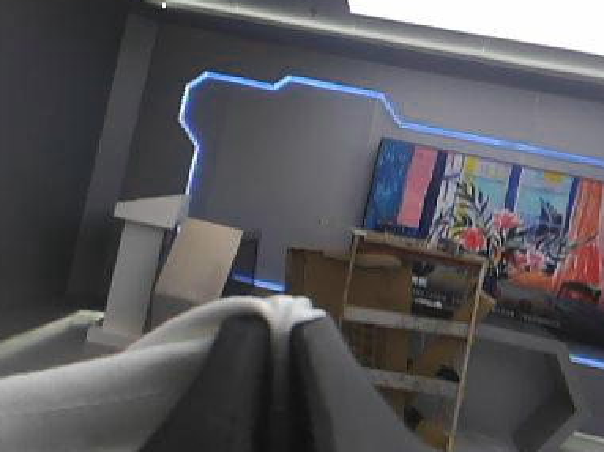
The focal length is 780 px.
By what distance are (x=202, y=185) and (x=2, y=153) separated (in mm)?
2004

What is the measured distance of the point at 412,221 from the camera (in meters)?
6.176

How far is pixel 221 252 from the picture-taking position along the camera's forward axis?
5797 millimetres

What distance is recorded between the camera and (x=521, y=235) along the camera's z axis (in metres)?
6.044

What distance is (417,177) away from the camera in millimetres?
6229

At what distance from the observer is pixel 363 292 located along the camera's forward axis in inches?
201.79

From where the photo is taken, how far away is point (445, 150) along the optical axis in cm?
624.0

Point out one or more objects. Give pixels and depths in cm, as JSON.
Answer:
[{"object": "lectern", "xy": [137, 274], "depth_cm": 604.7}]

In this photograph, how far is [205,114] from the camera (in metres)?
6.524

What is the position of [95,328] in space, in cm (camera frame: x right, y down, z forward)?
(-158.0, 78.1, 597.4)

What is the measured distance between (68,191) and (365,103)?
2.479 metres

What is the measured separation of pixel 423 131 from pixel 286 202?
1.246 meters

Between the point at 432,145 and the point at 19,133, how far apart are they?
3168 millimetres

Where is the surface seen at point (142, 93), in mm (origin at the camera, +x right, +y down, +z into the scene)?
(-1370, -1138, 6581)

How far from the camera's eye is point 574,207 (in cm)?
602.7
